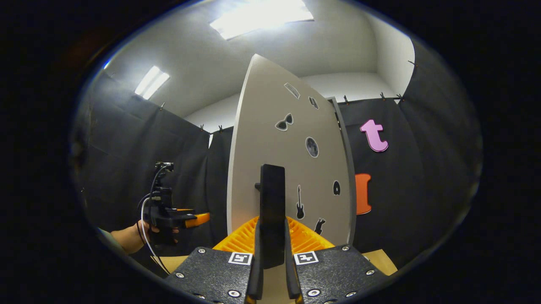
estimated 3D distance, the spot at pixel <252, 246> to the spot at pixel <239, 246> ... 1.0 centimeters.
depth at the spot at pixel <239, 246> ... 7.6 centimeters.
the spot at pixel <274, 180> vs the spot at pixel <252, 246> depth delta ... 4.5 centimeters.
